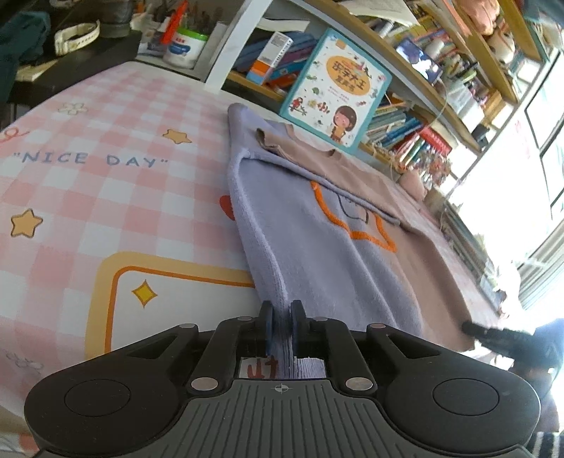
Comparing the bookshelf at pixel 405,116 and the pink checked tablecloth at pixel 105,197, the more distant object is the bookshelf.
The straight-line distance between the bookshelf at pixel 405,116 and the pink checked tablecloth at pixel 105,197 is 87 centimetres.
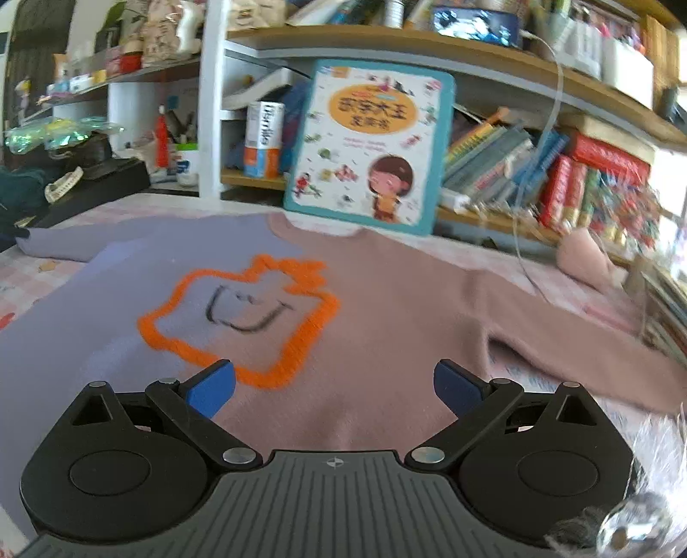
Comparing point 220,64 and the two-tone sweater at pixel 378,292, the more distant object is point 220,64.
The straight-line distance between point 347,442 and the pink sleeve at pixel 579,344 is 25 centimetres.
